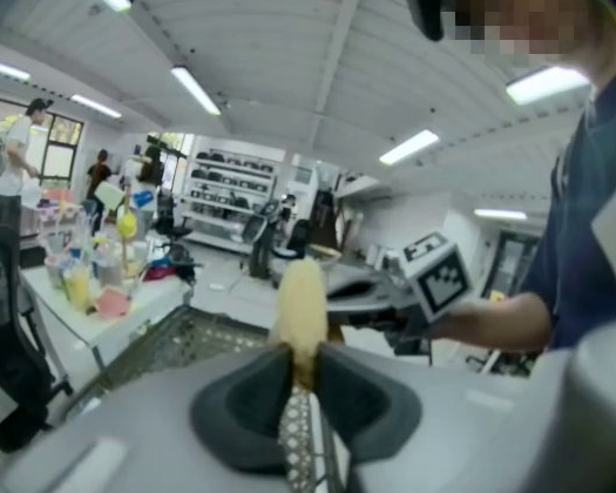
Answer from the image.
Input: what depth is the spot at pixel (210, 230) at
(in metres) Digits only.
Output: 3.339
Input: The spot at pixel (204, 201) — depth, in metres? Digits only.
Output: 3.176
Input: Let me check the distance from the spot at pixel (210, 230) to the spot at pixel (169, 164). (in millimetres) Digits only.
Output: 2846
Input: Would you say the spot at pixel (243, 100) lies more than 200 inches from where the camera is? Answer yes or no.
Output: no
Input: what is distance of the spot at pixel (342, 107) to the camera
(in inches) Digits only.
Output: 78.4
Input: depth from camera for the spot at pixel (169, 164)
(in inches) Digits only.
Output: 156.5
